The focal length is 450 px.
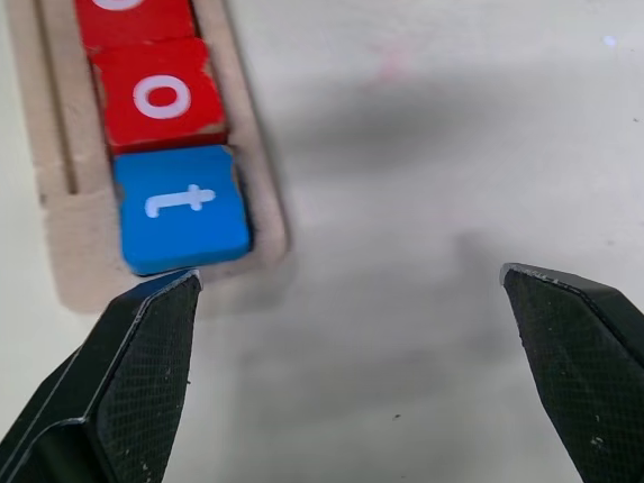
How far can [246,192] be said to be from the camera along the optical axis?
140mm

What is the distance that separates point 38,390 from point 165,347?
23mm

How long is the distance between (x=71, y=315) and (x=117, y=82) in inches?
2.80

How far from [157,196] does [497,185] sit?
0.12m

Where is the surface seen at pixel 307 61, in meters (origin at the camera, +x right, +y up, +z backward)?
(-0.005, 0.065, -0.161)

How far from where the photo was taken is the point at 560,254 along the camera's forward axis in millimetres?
155

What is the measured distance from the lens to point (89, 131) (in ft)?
0.45

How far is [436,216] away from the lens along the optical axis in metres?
0.15

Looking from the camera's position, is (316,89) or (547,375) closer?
(547,375)

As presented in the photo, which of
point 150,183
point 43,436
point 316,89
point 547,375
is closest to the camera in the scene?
point 43,436

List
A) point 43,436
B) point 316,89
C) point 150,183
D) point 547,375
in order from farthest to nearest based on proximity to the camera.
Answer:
point 316,89
point 150,183
point 547,375
point 43,436

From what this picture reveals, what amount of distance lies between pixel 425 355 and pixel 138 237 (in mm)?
91

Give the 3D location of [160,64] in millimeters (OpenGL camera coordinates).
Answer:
(-51, 55, -138)

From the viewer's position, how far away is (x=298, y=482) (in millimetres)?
124

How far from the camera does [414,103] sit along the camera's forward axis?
16.4 centimetres

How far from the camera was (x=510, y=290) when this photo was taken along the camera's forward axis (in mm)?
103

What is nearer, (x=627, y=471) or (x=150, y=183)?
(x=627, y=471)

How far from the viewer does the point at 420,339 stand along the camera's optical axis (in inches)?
5.48

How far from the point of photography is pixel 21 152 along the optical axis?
13.5 cm

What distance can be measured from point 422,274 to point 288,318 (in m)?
0.05

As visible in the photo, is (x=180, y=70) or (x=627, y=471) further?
(x=180, y=70)

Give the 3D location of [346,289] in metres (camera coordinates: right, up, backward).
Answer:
(0.008, -0.015, -0.141)

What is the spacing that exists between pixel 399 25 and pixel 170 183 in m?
0.11
